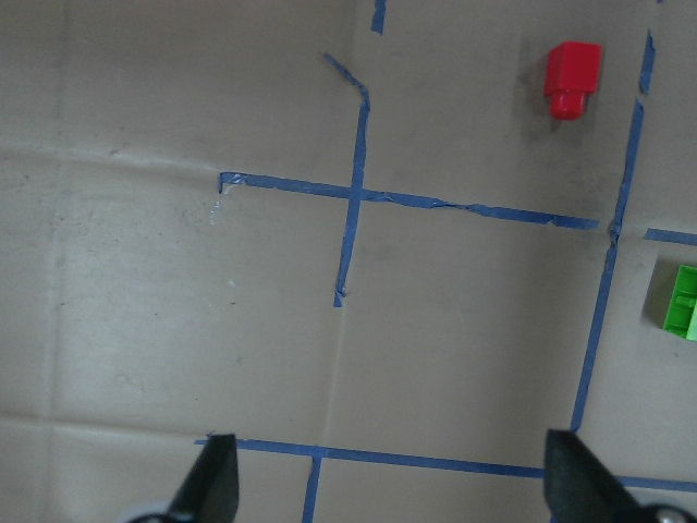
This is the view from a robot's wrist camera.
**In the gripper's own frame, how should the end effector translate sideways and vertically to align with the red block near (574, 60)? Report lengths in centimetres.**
Right: 16.6 centimetres; up: 19.0 centimetres.

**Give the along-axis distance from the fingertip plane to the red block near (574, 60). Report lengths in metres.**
0.266 metres.

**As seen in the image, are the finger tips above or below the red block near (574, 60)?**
Below.

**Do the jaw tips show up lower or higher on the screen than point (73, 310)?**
Lower.

